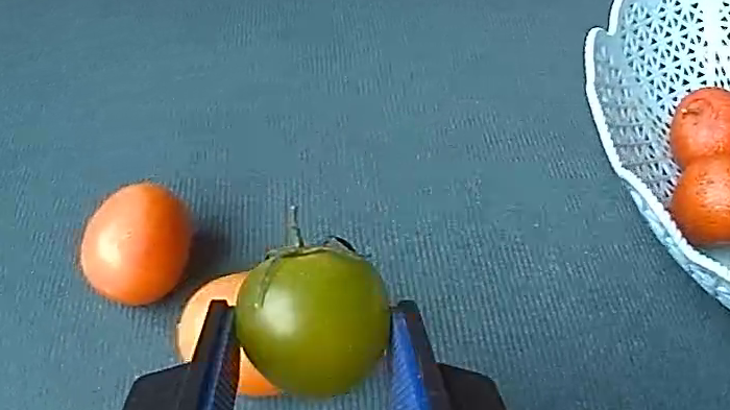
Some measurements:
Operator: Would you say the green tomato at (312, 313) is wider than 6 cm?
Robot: No.
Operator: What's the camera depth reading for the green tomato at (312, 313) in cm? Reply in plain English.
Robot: About 11.2 cm.
